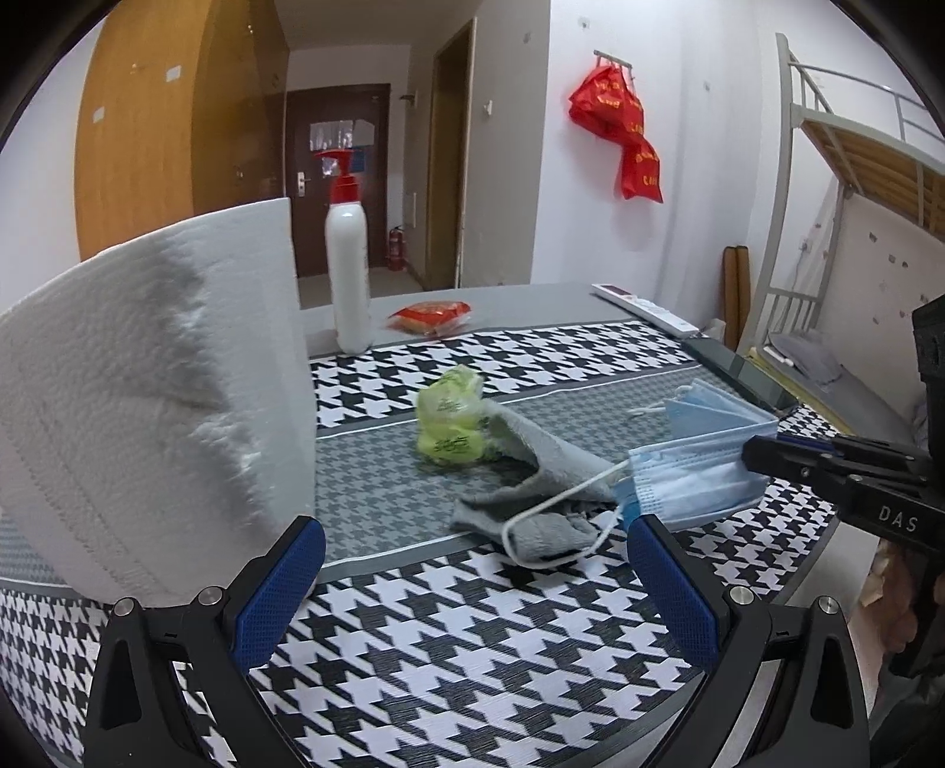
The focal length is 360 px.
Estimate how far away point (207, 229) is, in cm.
6.8
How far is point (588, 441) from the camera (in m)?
0.25
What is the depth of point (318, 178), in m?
2.81
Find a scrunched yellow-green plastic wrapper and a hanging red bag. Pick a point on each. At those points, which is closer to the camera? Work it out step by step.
Scrunched yellow-green plastic wrapper: at (449, 426), depth ≈ 20.2 cm
Hanging red bag: at (621, 130), depth ≈ 100.6 cm
Comparison: 20.2 < 100.6
Closer: scrunched yellow-green plastic wrapper
